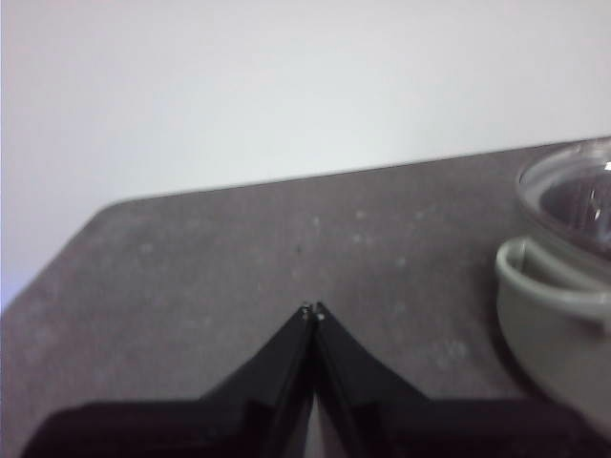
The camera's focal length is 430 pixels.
The spot at pixel (228, 147) is it farther from camera than the spot at pixel (326, 362)? Reply YES or NO.
YES
need distance the spot at pixel (326, 362) to the spot at pixel (278, 435)
21 mm
the depth at the spot at pixel (200, 52)?
684 mm
which of the spot at pixel (257, 63) and the spot at pixel (42, 317) does the camera see from farther away
the spot at pixel (257, 63)
What's the distance from my viewpoint to the spot at pixel (18, 52)?
658 mm
How far does the spot at pixel (278, 435) lie from the point of view of this shot?
78 mm
